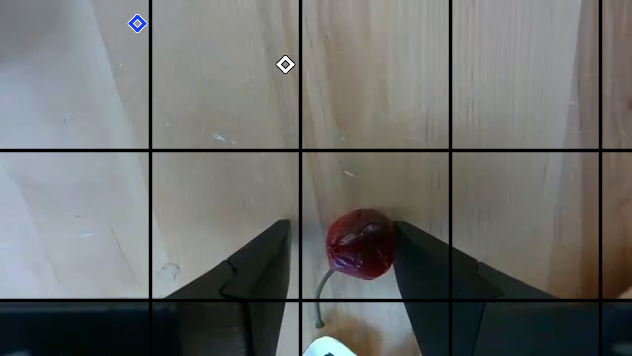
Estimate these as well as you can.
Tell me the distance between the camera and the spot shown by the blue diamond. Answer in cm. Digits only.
8.6
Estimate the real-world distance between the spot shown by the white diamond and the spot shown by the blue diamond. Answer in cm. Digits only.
4.1
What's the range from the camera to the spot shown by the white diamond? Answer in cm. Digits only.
8.9
